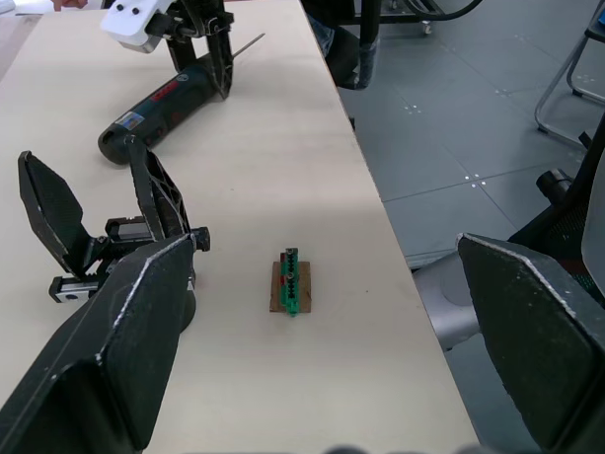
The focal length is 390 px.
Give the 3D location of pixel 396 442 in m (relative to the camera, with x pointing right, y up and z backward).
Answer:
(0.048, -0.110, -0.199)

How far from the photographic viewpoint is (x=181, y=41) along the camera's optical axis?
0.36m

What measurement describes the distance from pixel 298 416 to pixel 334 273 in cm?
9.4

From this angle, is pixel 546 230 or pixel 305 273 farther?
pixel 546 230

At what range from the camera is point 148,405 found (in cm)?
7.0

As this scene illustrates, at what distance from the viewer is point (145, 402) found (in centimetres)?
6.9

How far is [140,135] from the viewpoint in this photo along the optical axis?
0.33m

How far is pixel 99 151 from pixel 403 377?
1.012 ft

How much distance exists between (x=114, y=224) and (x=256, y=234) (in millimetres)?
99

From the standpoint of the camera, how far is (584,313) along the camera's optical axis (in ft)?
0.21

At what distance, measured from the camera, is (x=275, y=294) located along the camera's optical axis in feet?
0.85

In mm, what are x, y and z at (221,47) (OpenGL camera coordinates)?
(-76, 169, -360)

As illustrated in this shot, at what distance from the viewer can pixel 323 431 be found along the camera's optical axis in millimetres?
203

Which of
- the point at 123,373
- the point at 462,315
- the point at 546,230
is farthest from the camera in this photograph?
the point at 546,230

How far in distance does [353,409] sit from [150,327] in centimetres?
17.0

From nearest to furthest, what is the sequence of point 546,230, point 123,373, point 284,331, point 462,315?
point 123,373
point 284,331
point 462,315
point 546,230

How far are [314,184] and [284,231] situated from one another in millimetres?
57

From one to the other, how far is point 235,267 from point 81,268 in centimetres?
9.7

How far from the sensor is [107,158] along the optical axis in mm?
326

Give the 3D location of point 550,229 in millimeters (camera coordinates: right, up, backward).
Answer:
(385, -4, -604)

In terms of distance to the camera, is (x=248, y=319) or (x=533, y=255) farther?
(x=248, y=319)

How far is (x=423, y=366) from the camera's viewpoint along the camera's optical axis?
0.739 ft

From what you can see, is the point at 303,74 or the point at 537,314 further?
the point at 303,74
